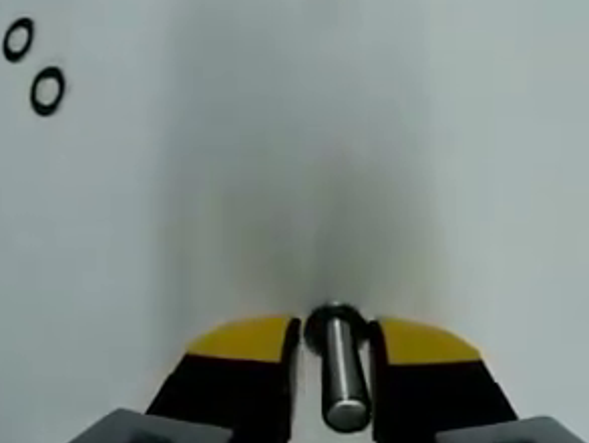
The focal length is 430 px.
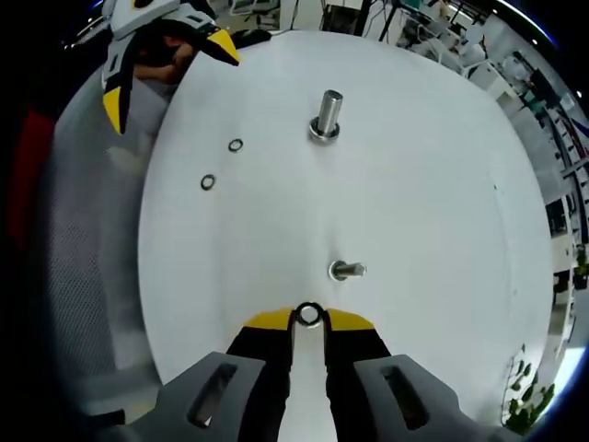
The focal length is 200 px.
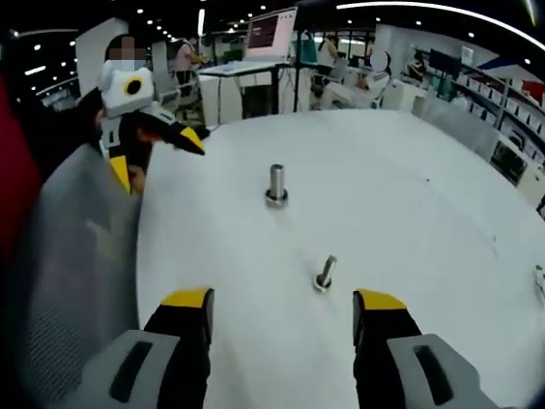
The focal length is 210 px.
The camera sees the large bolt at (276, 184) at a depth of 29.7 cm.
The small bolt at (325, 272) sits 19.8 cm from the camera.
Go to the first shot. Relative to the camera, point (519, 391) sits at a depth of 13.3 cm.
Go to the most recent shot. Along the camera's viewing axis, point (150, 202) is 33.4 cm out.
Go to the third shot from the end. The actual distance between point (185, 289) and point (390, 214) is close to 7.1 cm.
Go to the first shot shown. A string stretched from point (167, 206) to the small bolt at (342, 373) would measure 7.8 cm.
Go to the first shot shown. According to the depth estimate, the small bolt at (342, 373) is 9.6 cm from the camera.
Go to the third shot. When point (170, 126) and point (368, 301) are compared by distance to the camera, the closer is point (368, 301).
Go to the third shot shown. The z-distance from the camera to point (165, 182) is 38.0 cm.
